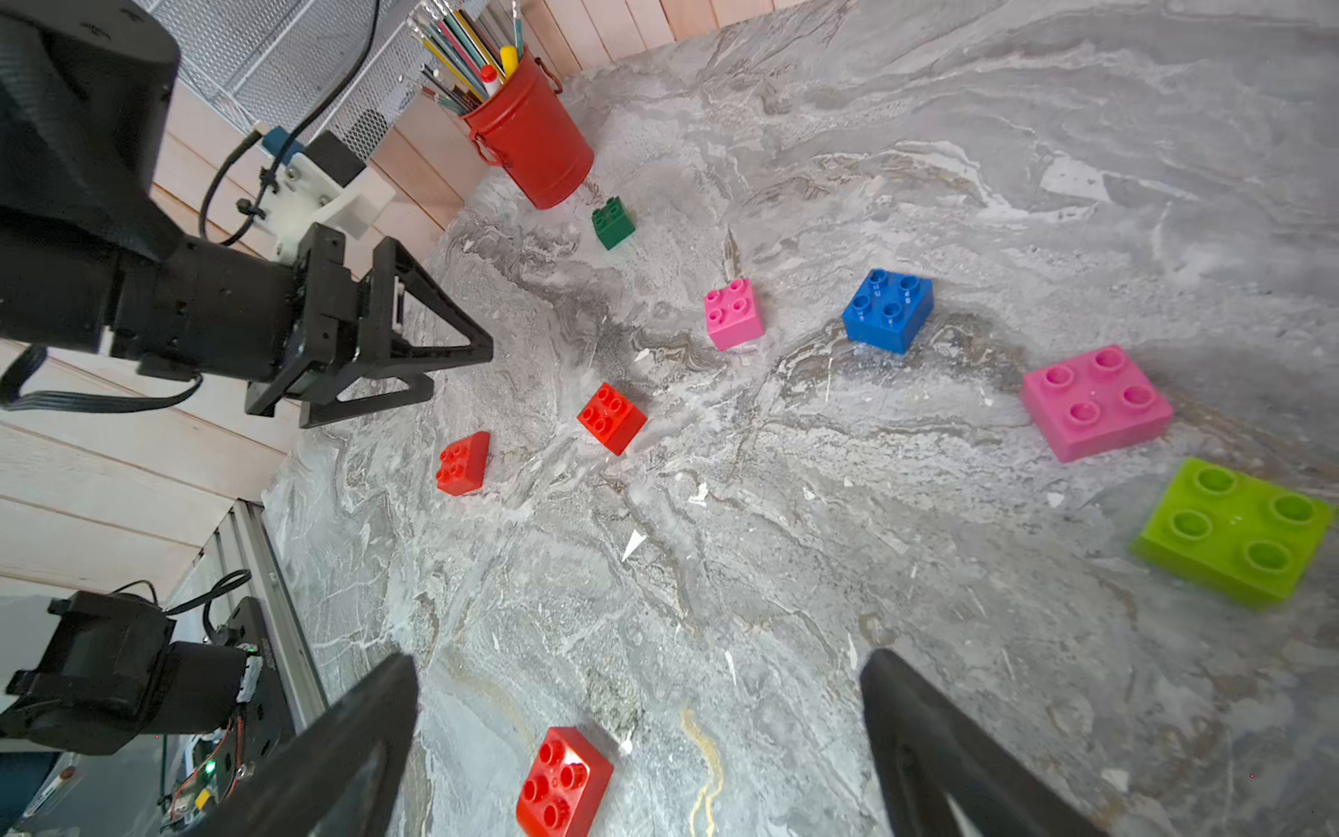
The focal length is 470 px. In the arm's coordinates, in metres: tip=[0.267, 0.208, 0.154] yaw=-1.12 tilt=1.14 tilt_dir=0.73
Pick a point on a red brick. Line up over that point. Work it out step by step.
Red brick: at (563, 782)
Spot straight below the gripper: (823, 720)
Offset right in the image ≈ -0.120 m
Offset up in the image ≈ -0.022 m
Image right, in the arm's axes = (cos(yaw), sin(yaw)) = (cos(-1.12), sin(-1.12)) = (0.436, -0.900)
Image up, in the arm's axes = (-sin(yaw), cos(yaw)) = (0.900, 0.436)
Move = offset right · image right + offset up · image up = -0.120 · (0.436, -0.900) + (-0.022) · (0.900, 0.436) = (-0.072, 0.098) m
Goal = tip + move = (0.267, 0.208) + (-0.072, 0.098) = (0.195, 0.306) m
Length of the move = √((-0.072)² + 0.098²) = 0.122 m
Lined up before the move (within 0.02 m)? 0.122 ≥ 0.02, so no
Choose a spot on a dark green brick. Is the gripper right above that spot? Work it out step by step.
Dark green brick: at (612, 222)
Spot straight below the gripper: (823, 720)
Offset right in the image ≈ -0.105 m
Offset up in the image ≈ 0.360 m
Image right, in the arm's axes = (cos(yaw), sin(yaw)) = (cos(-1.12), sin(-1.12)) = (0.436, -0.900)
Image up, in the arm's axes = (-sin(yaw), cos(yaw)) = (0.900, 0.436)
Move = offset right · image right + offset up · image up = -0.105 · (0.436, -0.900) + 0.360 · (0.900, 0.436) = (0.278, 0.251) m
Goal = tip + move = (0.267, 0.208) + (0.278, 0.251) = (0.545, 0.459) m
Length of the move = √(0.278² + 0.251²) = 0.375 m
Lined up (within 0.02 m)? 0.375 ≥ 0.02, so no
